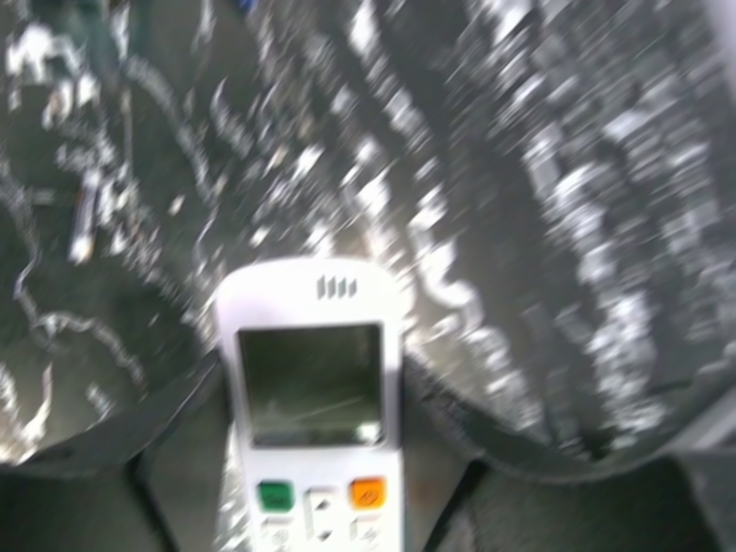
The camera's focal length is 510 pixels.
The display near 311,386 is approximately 3 cm in width.
